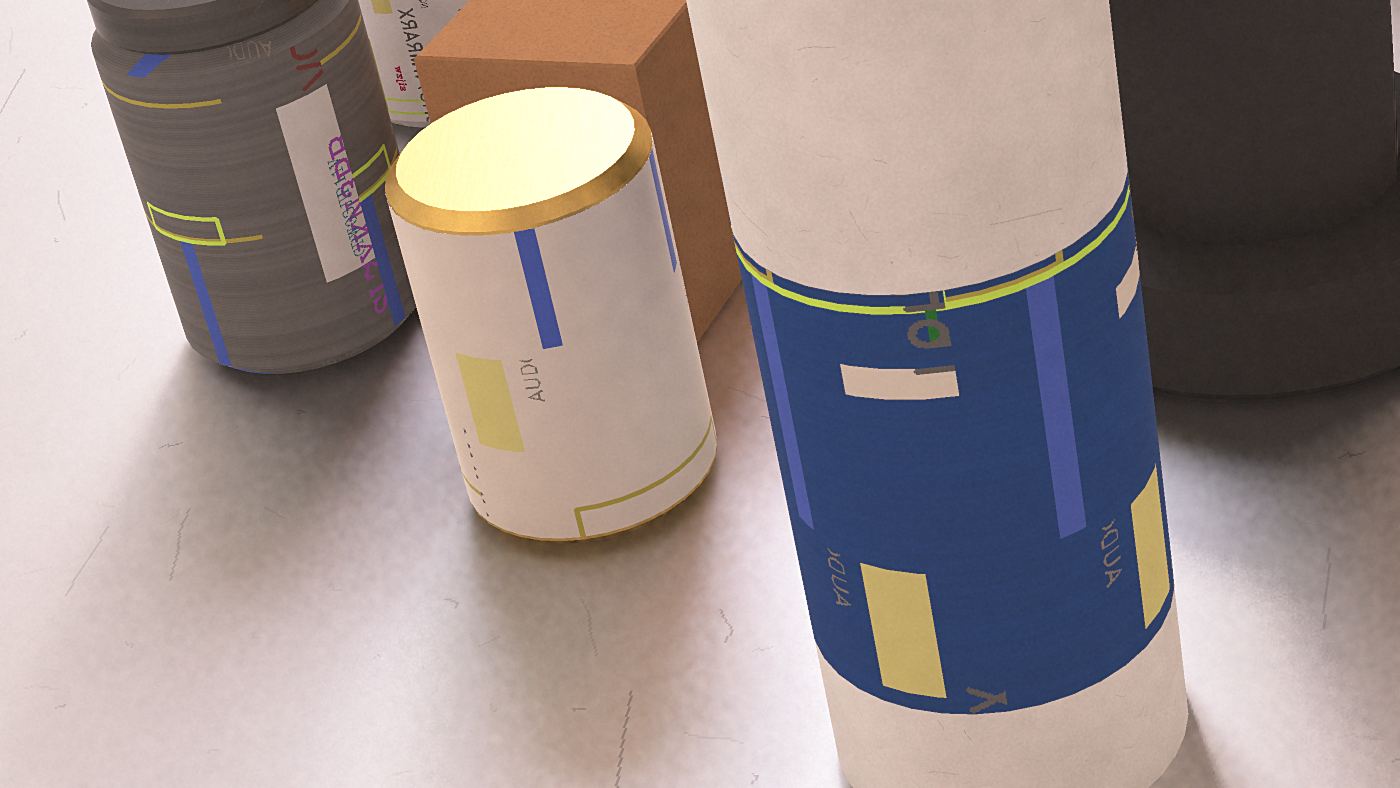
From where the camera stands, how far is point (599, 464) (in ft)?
2.623

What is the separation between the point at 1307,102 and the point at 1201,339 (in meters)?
0.071

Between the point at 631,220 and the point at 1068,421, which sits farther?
the point at 631,220

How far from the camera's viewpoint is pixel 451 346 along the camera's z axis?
2.588 ft

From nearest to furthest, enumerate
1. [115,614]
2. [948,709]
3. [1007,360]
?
[1007,360] < [948,709] < [115,614]

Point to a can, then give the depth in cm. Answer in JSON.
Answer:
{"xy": [555, 312], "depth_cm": 77.1}

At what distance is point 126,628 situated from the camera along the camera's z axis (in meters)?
0.823

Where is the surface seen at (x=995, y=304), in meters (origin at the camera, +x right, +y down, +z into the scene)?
(0.062, -0.019, 0.606)

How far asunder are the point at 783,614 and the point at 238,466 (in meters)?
0.199

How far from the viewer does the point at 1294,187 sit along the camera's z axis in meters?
0.809

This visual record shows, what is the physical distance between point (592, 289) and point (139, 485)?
0.622 ft

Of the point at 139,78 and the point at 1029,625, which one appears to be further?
the point at 139,78

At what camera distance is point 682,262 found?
879mm

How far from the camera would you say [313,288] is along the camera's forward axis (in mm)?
901

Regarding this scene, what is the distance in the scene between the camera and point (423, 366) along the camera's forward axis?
91.2 centimetres

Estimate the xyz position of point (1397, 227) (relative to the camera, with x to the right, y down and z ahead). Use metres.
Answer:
(0.195, -0.047, 0.813)

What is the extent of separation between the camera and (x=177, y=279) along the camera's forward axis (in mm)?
913

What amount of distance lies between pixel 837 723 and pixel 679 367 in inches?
5.47
